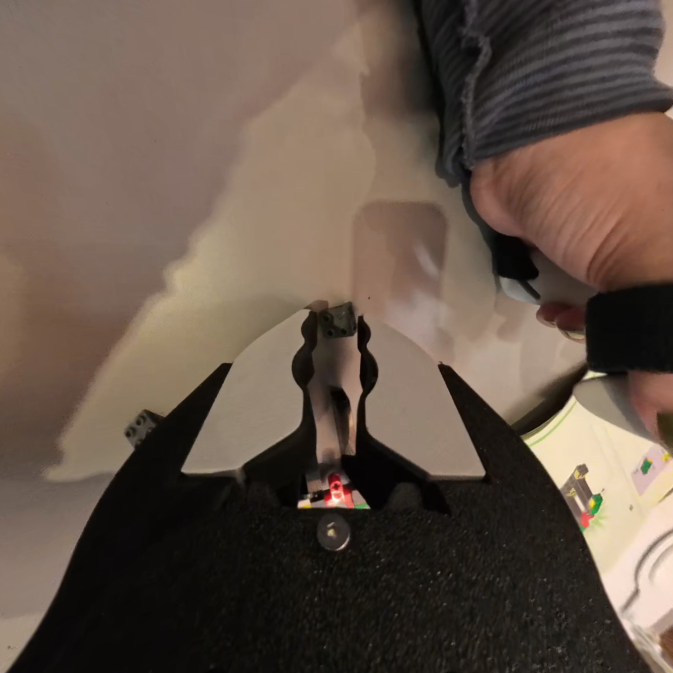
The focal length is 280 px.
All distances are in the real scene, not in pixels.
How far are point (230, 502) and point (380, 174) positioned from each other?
0.146 metres

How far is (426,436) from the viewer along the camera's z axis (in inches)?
2.78

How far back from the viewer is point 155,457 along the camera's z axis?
0.065 meters

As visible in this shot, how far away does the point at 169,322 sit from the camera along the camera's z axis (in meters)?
0.137

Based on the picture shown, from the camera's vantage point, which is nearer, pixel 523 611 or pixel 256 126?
pixel 523 611

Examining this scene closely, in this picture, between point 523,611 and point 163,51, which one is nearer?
point 523,611

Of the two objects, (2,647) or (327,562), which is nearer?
(327,562)

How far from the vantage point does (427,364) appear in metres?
0.094

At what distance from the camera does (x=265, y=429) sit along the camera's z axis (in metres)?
0.072

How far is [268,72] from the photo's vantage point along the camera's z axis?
0.119 m

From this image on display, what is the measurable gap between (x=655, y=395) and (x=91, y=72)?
8.42 inches

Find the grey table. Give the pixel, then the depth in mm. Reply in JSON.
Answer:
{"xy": [145, 182], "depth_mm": 120}

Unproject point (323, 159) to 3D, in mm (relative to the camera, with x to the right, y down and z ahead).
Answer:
(-6, -83, 132)

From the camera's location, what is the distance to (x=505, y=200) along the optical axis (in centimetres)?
11.0

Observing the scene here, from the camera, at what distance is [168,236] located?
5.01 inches

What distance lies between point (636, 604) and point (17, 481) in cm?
51.0

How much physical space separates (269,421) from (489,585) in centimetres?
5.4

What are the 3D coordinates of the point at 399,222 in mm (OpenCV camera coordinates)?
(32, -59, 147)
